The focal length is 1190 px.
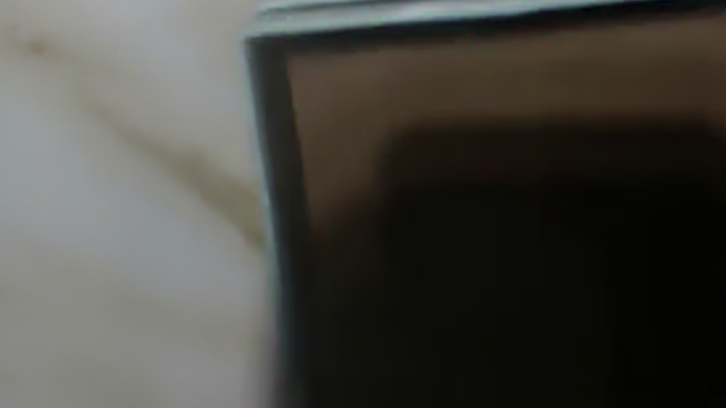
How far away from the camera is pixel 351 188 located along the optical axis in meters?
0.36

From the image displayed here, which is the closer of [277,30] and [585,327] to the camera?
[277,30]

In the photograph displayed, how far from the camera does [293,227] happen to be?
355 mm

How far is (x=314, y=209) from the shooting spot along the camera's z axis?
364 millimetres

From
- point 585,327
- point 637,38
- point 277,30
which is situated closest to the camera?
point 277,30

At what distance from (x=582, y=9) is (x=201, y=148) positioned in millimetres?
121

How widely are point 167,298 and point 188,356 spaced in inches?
0.78

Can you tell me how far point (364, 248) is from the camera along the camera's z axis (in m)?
0.37

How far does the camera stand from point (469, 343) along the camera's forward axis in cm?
37.2

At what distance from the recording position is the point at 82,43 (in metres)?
0.36

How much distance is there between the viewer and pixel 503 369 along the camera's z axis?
37.4 cm

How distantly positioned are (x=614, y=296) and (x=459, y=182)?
0.06m

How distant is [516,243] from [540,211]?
0.040ft

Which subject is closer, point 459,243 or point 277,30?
point 277,30

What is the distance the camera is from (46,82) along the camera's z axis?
1.182 feet

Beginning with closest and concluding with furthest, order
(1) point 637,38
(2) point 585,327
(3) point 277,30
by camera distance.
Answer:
(3) point 277,30 < (1) point 637,38 < (2) point 585,327

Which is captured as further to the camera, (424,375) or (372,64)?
(424,375)

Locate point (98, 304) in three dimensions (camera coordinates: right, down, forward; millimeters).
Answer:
(-81, 31, 376)

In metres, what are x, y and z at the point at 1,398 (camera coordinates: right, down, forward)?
(-0.112, 0.060, 0.385)

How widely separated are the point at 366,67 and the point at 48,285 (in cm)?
11.9

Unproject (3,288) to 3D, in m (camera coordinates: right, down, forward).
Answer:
(-0.109, 0.026, 0.376)

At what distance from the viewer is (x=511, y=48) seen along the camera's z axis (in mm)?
350

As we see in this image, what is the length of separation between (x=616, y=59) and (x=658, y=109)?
2.0 centimetres
